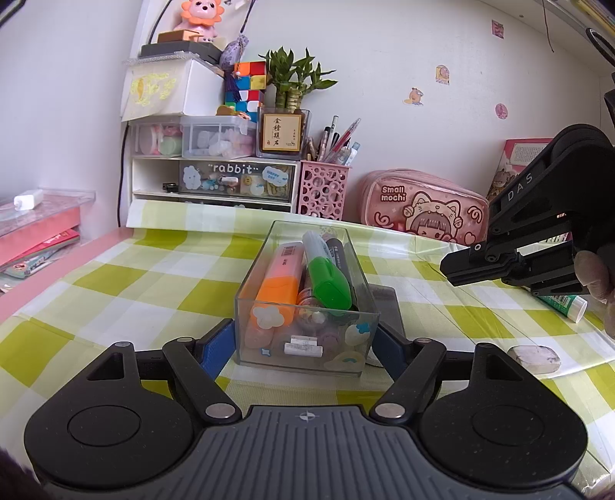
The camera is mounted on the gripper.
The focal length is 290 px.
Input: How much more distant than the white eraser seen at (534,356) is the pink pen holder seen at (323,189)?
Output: 27.2cm
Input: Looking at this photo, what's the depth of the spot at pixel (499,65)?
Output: 37.4cm
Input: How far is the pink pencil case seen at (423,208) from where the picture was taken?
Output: 40.2cm
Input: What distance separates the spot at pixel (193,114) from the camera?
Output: 29.6cm
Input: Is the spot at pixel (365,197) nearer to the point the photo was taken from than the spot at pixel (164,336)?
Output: No
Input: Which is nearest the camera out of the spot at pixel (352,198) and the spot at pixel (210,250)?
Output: The spot at pixel (210,250)
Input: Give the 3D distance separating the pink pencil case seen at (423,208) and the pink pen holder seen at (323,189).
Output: 15.5cm
